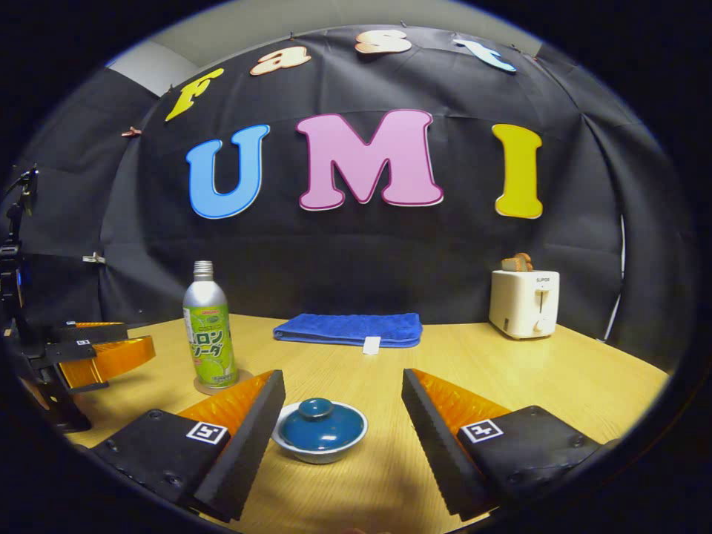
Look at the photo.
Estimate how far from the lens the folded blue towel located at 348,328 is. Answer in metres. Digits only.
0.584
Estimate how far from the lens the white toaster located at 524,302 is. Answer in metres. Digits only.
0.422
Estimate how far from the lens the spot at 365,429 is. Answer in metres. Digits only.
0.146
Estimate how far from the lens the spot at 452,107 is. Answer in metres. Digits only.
0.503
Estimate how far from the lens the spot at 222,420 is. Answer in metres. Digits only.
0.072
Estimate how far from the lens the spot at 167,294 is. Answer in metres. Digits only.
0.770
